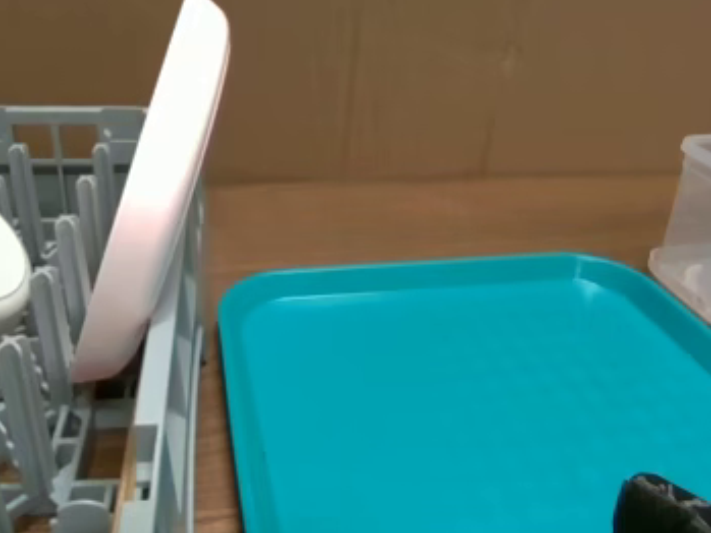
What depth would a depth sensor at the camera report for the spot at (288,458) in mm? 321
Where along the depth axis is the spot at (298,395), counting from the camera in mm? 362
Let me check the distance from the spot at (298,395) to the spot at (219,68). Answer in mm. 193
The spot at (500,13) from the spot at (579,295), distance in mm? 266
